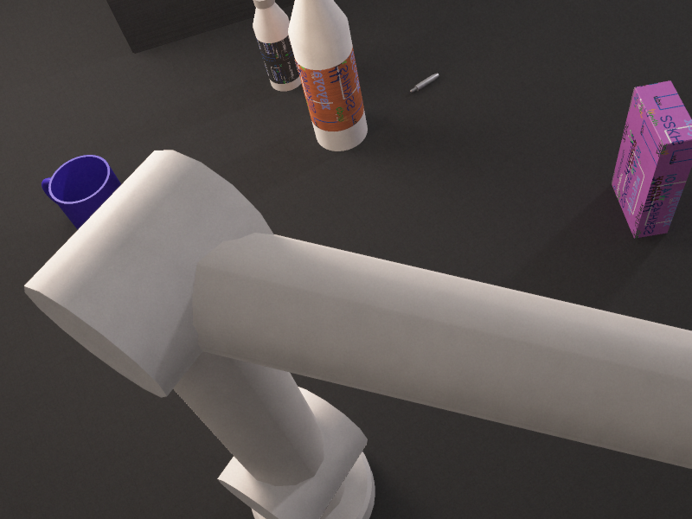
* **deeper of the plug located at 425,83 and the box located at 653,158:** the plug
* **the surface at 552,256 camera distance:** 860 mm
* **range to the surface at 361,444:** 650 mm
